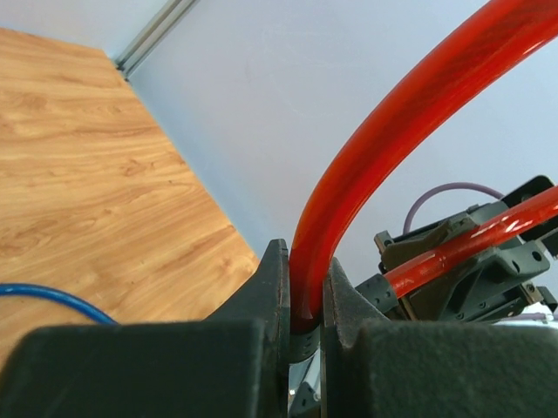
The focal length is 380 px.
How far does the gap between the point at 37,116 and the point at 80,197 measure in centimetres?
14.0

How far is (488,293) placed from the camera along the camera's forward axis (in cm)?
22.4

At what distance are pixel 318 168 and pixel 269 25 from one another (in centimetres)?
30.4

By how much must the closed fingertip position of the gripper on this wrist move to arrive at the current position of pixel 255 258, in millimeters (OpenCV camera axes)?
(-61, 83, 645)

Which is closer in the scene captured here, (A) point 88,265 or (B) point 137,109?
(A) point 88,265

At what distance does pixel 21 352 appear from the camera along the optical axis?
0.036 m

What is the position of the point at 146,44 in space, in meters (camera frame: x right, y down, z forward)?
(-0.286, -0.356, 0.843)

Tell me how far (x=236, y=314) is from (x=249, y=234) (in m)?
0.798

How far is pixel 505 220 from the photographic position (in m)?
0.184

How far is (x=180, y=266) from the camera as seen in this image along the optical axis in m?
0.610

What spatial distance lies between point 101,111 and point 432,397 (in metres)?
0.756

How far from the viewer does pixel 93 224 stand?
1.738 feet

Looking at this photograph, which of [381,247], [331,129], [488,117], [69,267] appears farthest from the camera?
[331,129]

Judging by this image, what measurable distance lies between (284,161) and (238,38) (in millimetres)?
270

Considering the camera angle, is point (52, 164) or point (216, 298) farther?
point (216, 298)

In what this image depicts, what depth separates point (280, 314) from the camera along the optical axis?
0.086m

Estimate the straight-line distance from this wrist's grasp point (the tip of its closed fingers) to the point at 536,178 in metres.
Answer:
0.222

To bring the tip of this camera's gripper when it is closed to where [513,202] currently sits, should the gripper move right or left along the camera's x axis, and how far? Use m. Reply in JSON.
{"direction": "right", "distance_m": 0.162}

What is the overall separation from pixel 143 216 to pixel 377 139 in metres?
0.581

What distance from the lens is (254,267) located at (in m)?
0.769

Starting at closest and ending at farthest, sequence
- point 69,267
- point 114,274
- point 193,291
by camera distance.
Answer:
point 69,267 → point 114,274 → point 193,291

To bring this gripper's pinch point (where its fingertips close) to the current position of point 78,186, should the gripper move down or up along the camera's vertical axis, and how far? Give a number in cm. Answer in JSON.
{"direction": "up", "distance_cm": 5.1}

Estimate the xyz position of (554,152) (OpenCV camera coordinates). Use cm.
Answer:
(50.5, -10.4, 64.2)

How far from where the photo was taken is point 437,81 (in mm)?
70

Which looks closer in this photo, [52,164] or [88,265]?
[88,265]

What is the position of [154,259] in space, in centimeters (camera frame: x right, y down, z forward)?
(-18.3, 7.6, 57.7)

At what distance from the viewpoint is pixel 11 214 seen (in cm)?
45.0
